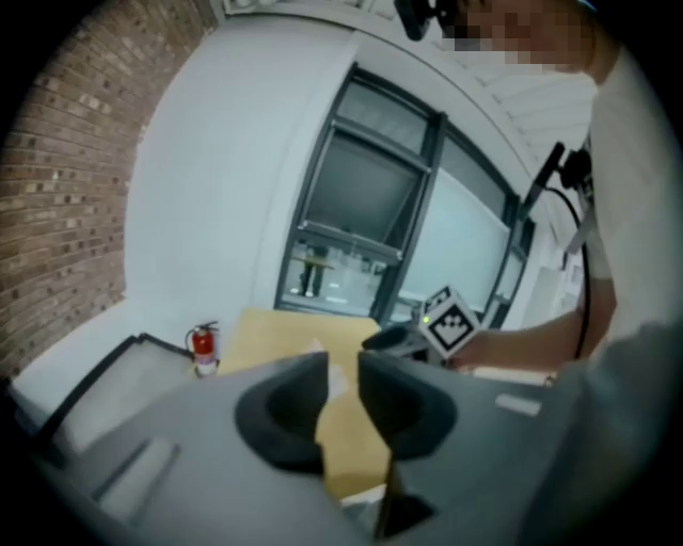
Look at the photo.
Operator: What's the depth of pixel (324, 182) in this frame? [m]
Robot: 1.057 m.
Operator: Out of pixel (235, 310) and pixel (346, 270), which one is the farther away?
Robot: Pixel (346, 270).
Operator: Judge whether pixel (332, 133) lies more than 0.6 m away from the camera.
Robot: Yes.
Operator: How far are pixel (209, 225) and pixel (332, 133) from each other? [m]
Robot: 0.985 m.
